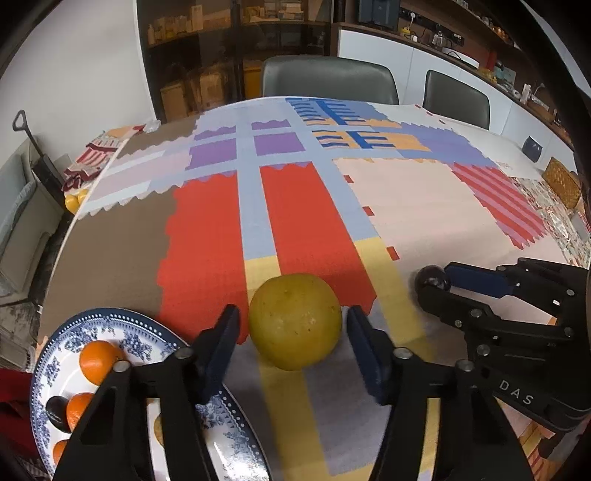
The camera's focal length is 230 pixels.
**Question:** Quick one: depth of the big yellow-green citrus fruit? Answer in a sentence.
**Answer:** Relative to the camera, the big yellow-green citrus fruit sits at a depth of 9.3 centimeters.

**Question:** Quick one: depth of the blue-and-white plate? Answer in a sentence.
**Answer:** Relative to the camera, the blue-and-white plate sits at a depth of 11.5 centimeters.

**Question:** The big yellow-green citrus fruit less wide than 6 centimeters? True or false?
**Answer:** true

